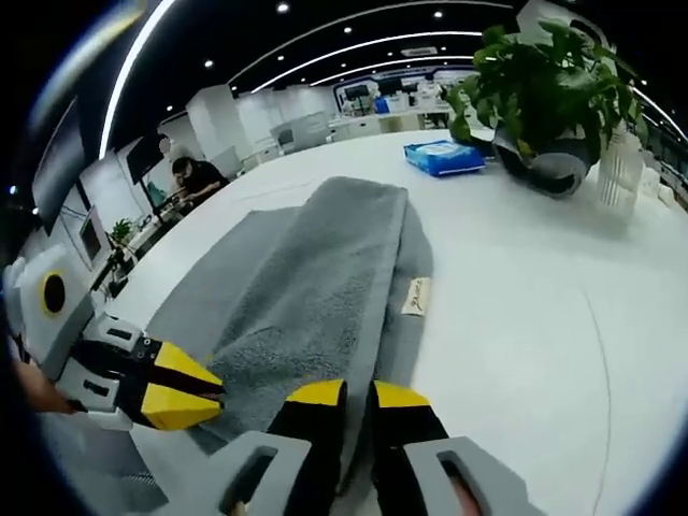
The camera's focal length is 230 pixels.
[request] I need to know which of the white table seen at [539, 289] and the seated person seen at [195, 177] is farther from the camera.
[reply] The seated person.
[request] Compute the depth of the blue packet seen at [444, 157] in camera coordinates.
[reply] Approx. 0.329 m.
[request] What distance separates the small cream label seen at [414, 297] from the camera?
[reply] Approx. 0.171 m.
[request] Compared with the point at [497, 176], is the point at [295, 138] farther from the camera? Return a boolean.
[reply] True
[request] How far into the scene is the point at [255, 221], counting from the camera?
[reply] Approx. 0.375 m.
